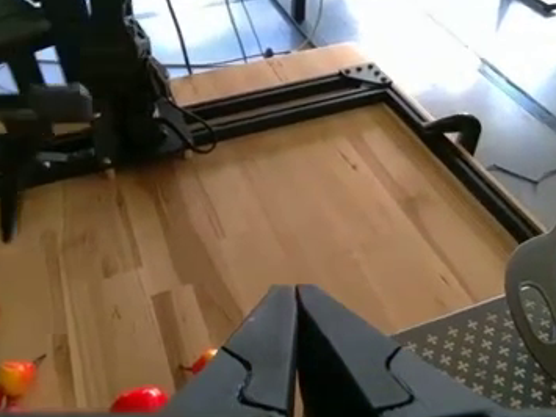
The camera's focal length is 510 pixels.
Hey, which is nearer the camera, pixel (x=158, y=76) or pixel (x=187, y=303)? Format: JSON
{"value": "pixel (x=187, y=303)"}
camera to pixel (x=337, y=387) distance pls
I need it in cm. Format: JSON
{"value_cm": 7.3}
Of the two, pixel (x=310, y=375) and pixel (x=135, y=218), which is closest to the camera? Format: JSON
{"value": "pixel (x=310, y=375)"}
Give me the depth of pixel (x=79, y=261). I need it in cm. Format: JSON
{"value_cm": 55.7}
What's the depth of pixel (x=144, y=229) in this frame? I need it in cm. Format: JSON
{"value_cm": 59.3}
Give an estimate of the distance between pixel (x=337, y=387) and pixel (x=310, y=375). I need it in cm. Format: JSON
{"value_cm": 1.5}
